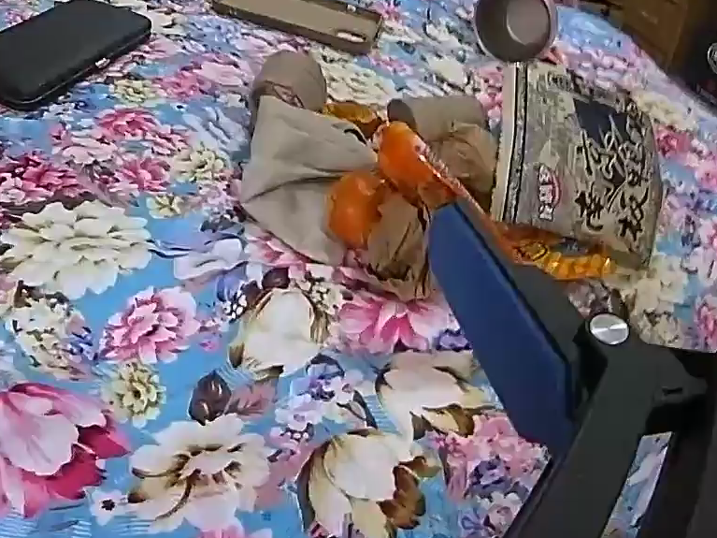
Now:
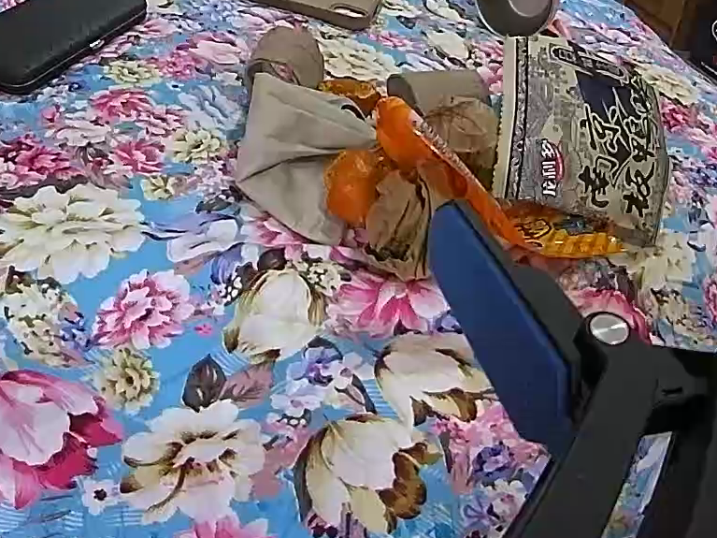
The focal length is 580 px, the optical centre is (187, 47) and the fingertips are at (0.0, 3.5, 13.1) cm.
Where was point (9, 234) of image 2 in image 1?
[18, 249]
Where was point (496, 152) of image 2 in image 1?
[495, 176]
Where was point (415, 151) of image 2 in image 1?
[417, 174]
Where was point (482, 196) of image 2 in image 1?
[482, 218]
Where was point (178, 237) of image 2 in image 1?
[184, 255]
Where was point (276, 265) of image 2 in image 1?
[279, 284]
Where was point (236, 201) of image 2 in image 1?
[240, 221]
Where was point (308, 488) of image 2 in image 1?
[311, 500]
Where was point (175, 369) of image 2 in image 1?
[181, 383]
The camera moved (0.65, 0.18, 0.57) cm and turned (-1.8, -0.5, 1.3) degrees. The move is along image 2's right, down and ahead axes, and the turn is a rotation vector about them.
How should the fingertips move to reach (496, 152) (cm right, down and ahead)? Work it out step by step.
In image 1: (495, 176)
Lens distortion: too large to triangulate
Estimated depth ≈ 23.5 cm
Right of the camera ≈ 14.1 cm
Down from the camera ≈ 4.8 cm
Offset = (right, down, depth) − fingertips = (14.1, 4.8, 23.5) − (0.0, 3.5, 13.1) = (14.1, 1.3, 10.4) cm
Between the fingers? no
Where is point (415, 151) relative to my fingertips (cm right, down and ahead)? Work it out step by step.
In image 1: (417, 174)
Lens distortion: too large to triangulate
Estimated depth ≈ 22.8 cm
Right of the camera ≈ 9.6 cm
Down from the camera ≈ 4.4 cm
Offset = (right, down, depth) − fingertips = (9.6, 4.4, 22.8) − (0.0, 3.5, 13.1) = (9.6, 0.9, 9.7) cm
Between the fingers? no
